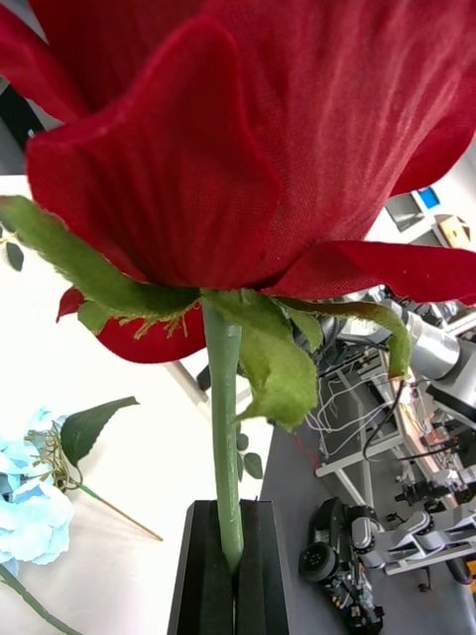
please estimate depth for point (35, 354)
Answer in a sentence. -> Point (35, 354) appears at a camera distance of 0.50 meters.
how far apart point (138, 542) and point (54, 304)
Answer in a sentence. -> Point (138, 542) and point (54, 304) are 0.34 meters apart.
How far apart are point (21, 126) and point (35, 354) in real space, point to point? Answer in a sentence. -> Going straight from point (21, 126) to point (35, 354) covers 1.90 meters.
